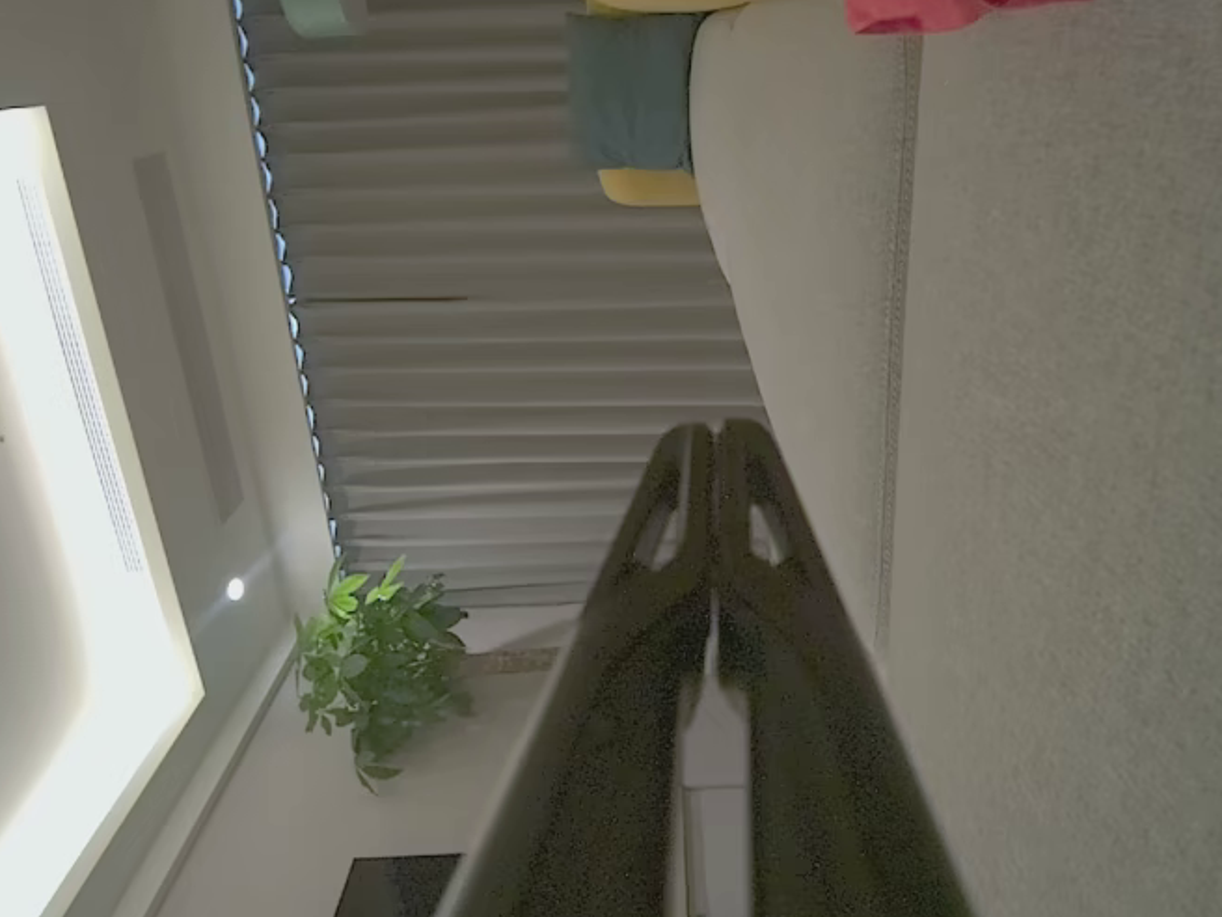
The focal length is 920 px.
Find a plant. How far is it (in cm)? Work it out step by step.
Position in the image: (379, 651)
Edges: (308, 722), (445, 605)
Span in pixels = √((445 − 308)² + (722 − 605)²) = 180 px
Physical span ≈ 66.6 cm
Depth = focal length × physical span / span in pixels = 920 × 66.6 / 180 = 340.4 cm
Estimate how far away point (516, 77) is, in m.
3.62
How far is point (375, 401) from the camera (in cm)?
406.5
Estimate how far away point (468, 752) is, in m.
3.51
